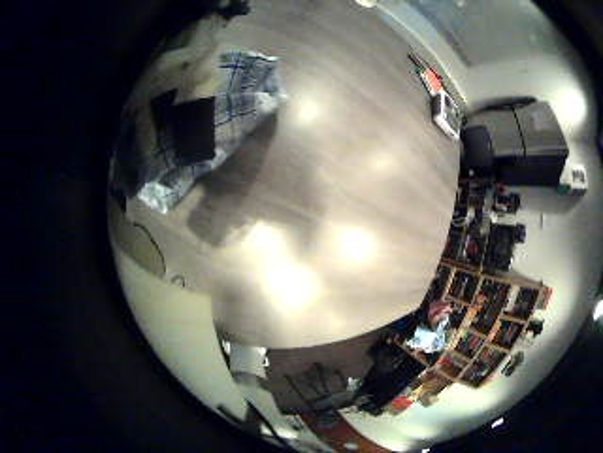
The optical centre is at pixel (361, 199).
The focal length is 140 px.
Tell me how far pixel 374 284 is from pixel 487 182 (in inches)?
84.56

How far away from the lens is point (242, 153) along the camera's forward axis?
0.544 feet

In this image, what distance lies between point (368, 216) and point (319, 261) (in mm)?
131

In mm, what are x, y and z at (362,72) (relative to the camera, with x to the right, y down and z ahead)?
(2, -312, 274)

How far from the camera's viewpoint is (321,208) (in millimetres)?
238

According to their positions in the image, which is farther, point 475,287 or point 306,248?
point 475,287

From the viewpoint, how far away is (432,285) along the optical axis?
5.460 ft

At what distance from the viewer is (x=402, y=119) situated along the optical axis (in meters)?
0.345

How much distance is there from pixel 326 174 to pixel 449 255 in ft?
7.159

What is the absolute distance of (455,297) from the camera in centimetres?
135.4

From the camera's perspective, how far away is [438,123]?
1.434 ft

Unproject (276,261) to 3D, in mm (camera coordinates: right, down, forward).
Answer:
(-140, 101, 197)

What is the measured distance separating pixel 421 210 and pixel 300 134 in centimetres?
35.8

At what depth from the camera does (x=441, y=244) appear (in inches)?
19.08

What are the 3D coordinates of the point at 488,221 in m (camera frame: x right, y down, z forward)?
(1.762, 0.309, 1.522)

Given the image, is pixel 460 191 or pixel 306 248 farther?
pixel 460 191

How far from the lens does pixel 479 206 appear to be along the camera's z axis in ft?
5.341

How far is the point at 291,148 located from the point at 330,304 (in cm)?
30.8

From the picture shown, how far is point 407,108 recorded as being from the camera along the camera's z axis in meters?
0.361

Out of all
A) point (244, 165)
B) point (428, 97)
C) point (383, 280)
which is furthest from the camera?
point (428, 97)

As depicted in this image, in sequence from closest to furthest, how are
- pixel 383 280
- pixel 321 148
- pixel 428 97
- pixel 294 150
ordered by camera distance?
pixel 294 150
pixel 321 148
pixel 383 280
pixel 428 97

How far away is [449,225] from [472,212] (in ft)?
4.977
